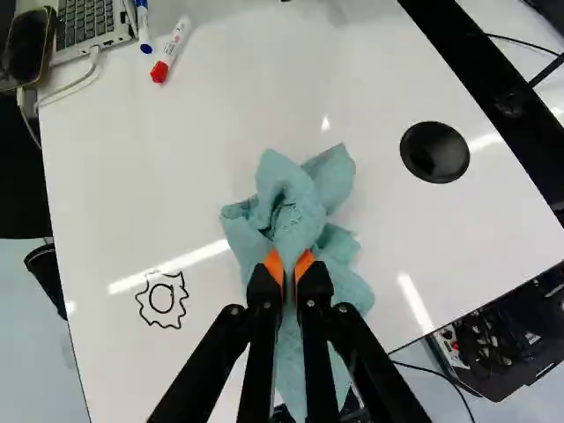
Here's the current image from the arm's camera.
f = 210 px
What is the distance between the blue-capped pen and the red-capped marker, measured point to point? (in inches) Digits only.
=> 2.9
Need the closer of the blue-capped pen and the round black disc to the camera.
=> round black disc
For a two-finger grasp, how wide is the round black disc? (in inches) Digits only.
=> 3.6
